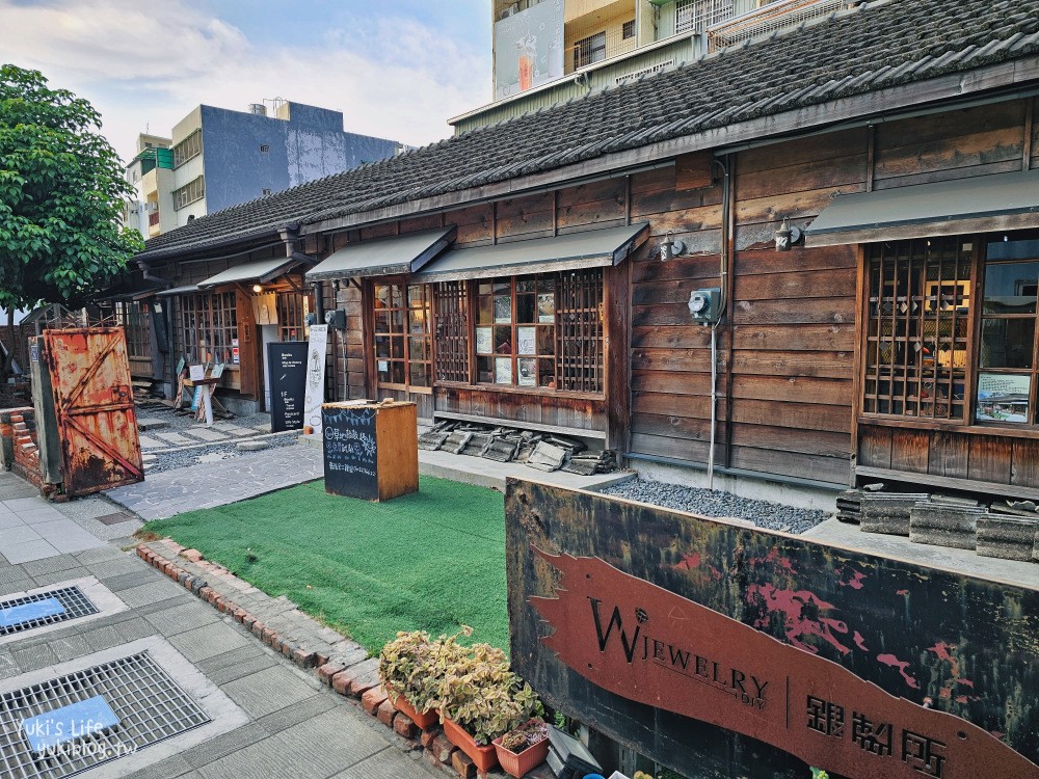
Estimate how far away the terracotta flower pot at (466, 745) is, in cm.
295.9
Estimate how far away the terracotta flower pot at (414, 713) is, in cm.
328.1
